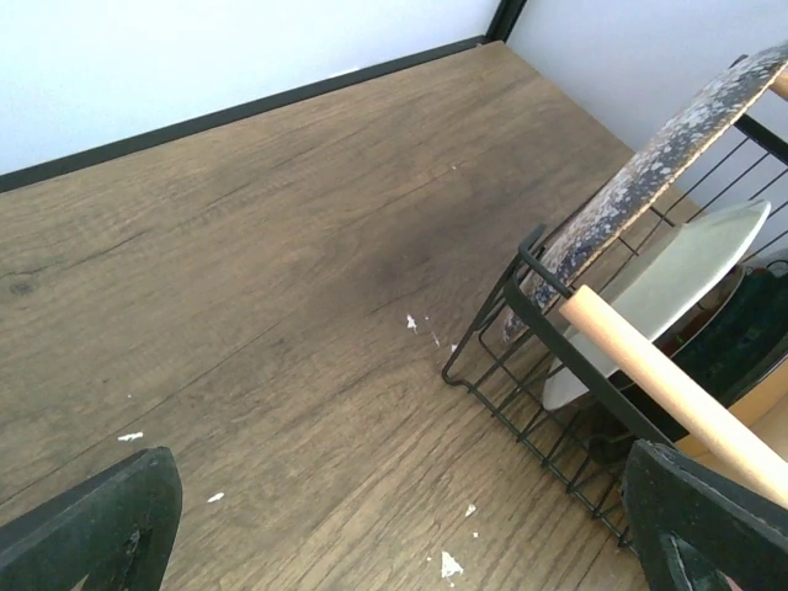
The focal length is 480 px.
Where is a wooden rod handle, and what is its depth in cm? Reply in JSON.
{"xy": [704, 418], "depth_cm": 21.9}
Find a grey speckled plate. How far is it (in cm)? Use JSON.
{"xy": [731, 92], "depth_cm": 23.5}
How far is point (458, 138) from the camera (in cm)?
59.9
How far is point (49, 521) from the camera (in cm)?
6.6
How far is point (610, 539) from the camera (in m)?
0.380
